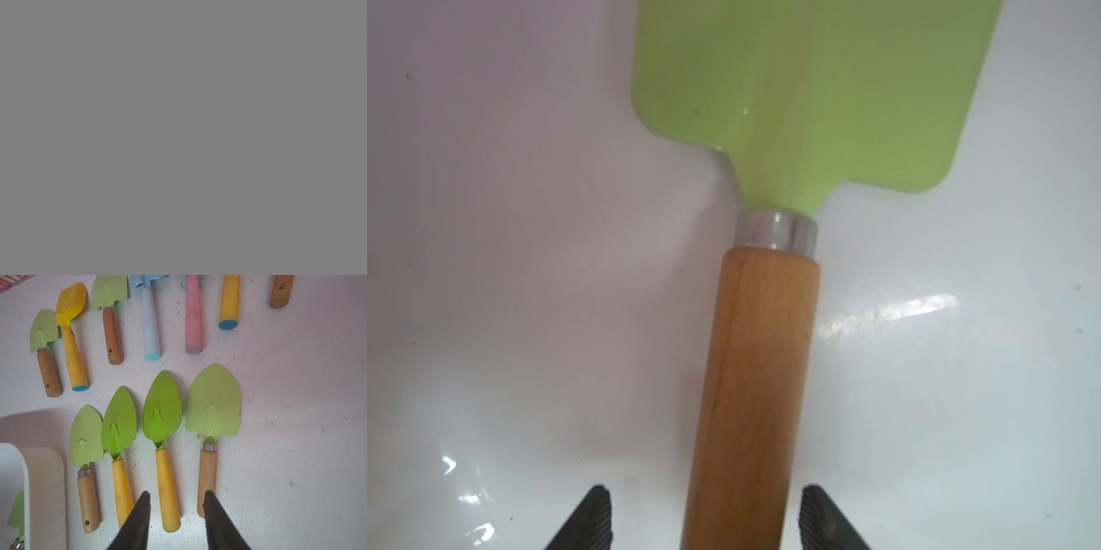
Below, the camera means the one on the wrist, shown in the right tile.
**Question:** Say the move that gets the fingers lined up with the storage box at pixel 402,319. Tell me briefly.
**Answer:** About 91 millimeters to the left and 33 millimeters up.

**Question:** So how far away from us is the storage box at pixel 402,319 in this picture? Tell me briefly.
**Answer:** About 111 millimeters.

